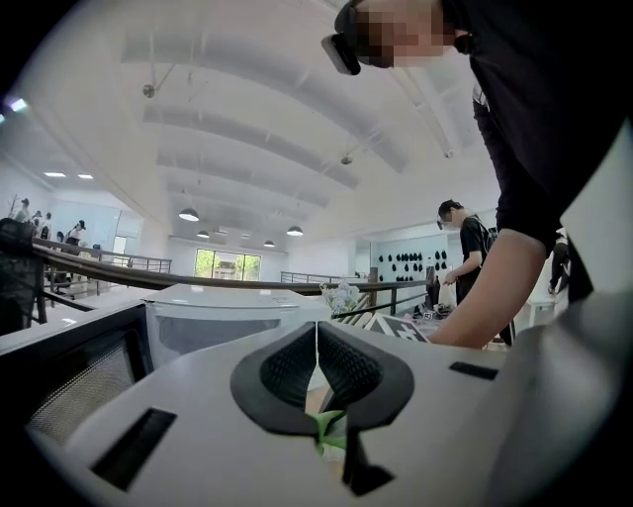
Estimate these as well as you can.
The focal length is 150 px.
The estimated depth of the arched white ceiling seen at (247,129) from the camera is 2.3 m.
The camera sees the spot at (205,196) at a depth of 4.0 m.
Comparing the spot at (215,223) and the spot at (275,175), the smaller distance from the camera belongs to the spot at (275,175).
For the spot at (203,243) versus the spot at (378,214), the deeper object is the spot at (203,243).
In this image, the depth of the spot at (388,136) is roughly 2.2 m.
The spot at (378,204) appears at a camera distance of 3.6 m.
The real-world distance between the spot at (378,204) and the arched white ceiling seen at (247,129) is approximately 3.4 m.
